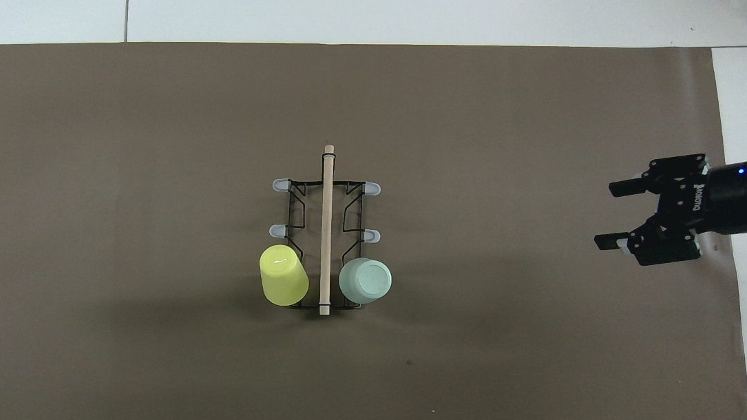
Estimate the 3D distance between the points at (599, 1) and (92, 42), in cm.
98.3
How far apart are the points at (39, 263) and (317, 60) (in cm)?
63.1
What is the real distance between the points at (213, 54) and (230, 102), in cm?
9.8
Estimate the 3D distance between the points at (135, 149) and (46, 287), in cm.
29.6
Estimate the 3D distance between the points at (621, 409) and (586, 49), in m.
0.662
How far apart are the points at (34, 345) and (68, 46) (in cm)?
56.2
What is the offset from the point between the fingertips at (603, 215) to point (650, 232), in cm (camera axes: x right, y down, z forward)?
1.2, 2.3, -7.0
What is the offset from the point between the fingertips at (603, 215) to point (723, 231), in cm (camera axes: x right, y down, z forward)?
6.2, 2.2, -10.6
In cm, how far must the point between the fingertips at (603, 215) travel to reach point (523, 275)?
26.7
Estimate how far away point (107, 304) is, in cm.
84.2
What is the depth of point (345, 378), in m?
0.833
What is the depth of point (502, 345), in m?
0.841
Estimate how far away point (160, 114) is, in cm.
88.6
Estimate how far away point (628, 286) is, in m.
0.846
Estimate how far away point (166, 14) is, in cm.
91.3
